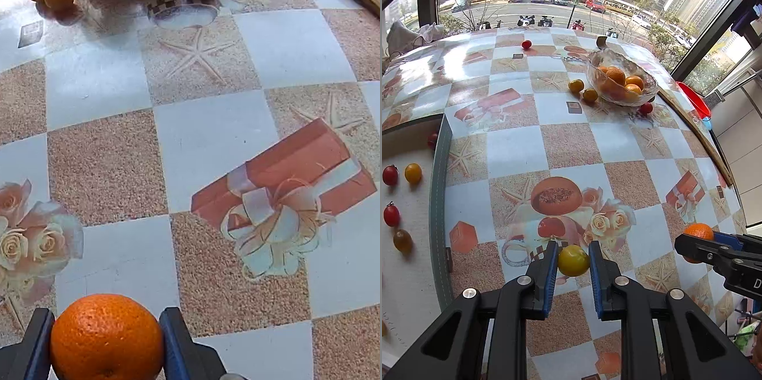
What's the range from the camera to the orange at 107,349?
Around 3.3 in.
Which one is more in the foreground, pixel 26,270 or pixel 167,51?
Pixel 26,270.
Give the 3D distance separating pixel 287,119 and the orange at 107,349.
Around 6.1 in.
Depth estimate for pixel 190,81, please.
Around 7.9 in.
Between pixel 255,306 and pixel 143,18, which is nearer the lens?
Pixel 255,306.
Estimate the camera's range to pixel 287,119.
Around 7.5 in.
